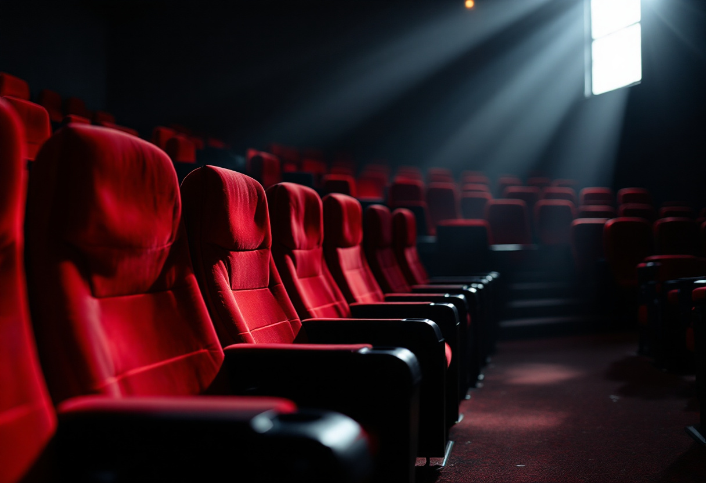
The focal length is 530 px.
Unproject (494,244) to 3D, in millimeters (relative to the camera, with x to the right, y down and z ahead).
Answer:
(1140, 21, 4281)

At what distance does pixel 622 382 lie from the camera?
2.50 metres

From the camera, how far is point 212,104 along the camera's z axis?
795 centimetres

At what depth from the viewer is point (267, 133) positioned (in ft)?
26.7

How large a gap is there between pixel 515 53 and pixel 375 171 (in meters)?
2.99

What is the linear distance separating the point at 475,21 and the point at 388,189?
4663 mm

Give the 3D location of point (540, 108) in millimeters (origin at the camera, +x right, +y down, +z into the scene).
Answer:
(2730, -1929, 7750)

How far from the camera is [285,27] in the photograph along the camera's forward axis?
805 centimetres

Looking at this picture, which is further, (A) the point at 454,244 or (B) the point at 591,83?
(B) the point at 591,83

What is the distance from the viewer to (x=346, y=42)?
8.12m

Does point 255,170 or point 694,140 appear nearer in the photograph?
point 255,170

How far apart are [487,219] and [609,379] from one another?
1.95m

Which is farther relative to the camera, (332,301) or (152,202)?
(332,301)

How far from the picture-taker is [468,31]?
809 cm

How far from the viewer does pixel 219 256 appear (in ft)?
3.75

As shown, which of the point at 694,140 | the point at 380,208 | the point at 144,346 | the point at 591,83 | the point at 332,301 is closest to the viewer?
the point at 144,346

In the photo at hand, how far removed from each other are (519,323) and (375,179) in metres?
3.08

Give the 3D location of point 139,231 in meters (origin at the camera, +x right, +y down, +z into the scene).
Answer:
(-0.34, -0.02, 0.85)

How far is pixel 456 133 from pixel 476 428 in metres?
6.93

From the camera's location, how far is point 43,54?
6.01 metres

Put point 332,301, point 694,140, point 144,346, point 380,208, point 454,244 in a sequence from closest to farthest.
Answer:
point 144,346
point 332,301
point 380,208
point 454,244
point 694,140

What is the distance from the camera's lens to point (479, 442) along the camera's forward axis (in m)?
1.70

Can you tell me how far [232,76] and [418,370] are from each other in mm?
7831
